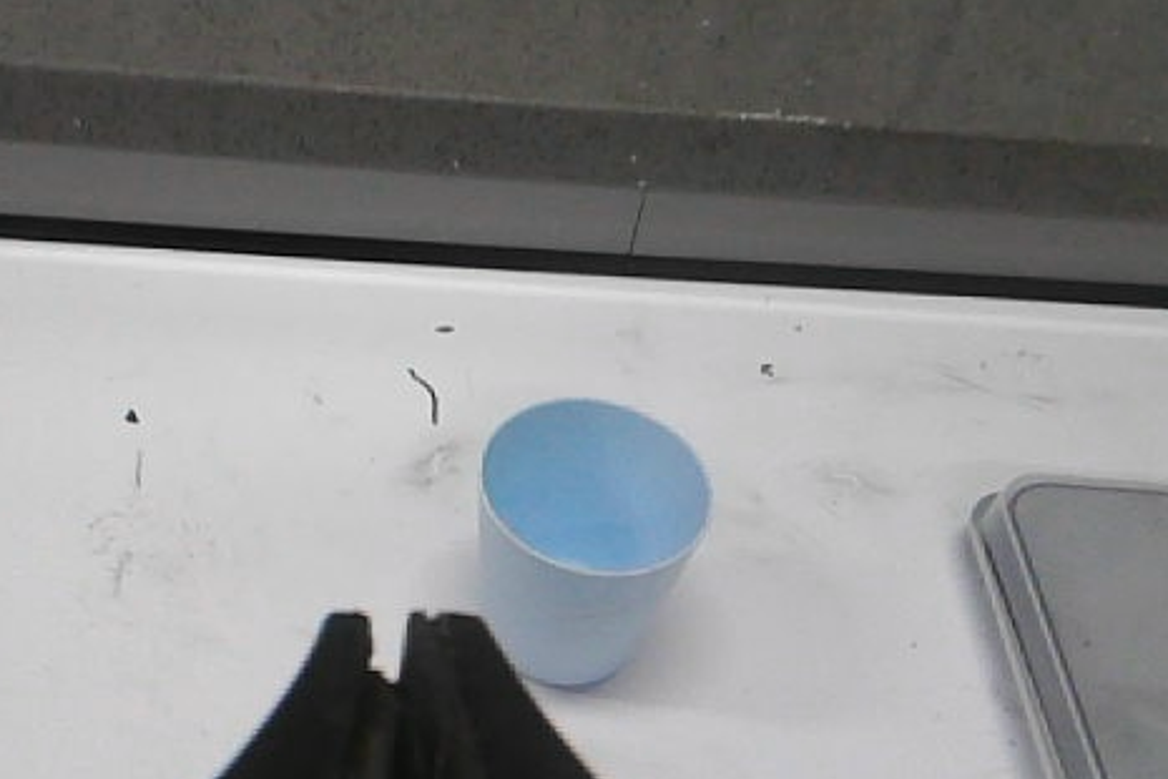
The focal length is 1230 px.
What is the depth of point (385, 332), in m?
0.565
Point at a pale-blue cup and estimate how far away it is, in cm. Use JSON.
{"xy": [596, 491], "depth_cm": 45.0}
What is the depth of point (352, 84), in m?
0.534
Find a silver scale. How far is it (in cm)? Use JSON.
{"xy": [1098, 571], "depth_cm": 43.9}
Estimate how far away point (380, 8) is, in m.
0.579
